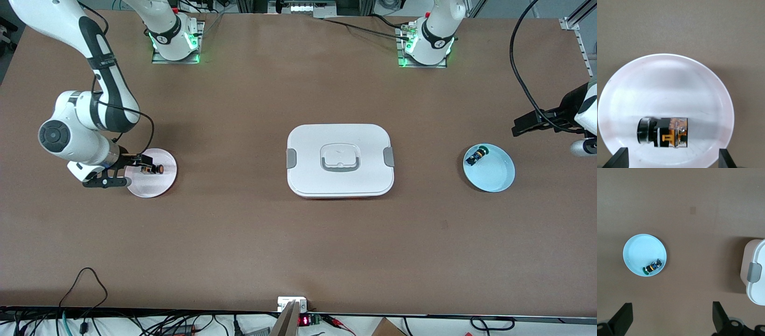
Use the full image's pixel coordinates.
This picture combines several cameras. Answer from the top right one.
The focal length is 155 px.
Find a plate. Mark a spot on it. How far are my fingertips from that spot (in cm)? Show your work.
Where the fingertips would meet: pixel (675, 152), depth ≈ 16.4 cm
Plate: pixel (688, 83), depth ≈ 21.1 cm
Forward = object depth − fingertip depth = 21.1 − 16.4 = 4.7 cm
Right of the fingertips ≈ 1.5 cm
Down from the fingertips ≈ -7.7 cm
Total distance = √(forward² + right² + down²) = √(4.7² + 1.5² + (-7.7)²) = 9.1 cm
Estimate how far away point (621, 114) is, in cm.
21.9
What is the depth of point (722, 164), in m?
0.13
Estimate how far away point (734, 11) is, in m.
0.19
